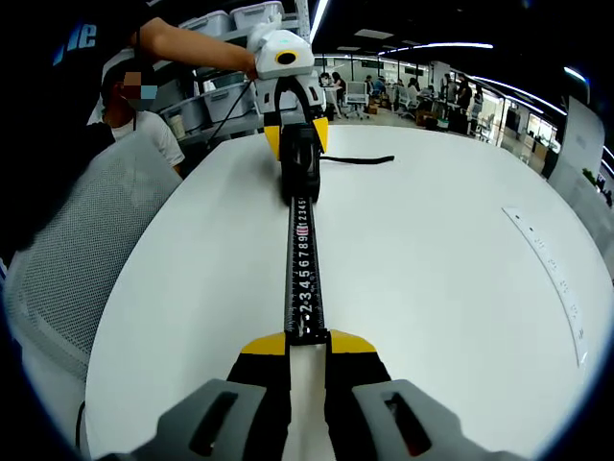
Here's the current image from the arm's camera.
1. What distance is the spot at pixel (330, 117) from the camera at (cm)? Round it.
353 cm
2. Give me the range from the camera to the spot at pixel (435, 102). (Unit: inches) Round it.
123 in
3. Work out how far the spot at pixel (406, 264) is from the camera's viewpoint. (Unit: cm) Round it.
17 cm
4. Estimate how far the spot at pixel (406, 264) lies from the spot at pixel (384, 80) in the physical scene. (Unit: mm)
6251 mm
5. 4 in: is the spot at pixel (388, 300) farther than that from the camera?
yes
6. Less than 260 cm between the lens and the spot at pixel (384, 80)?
no
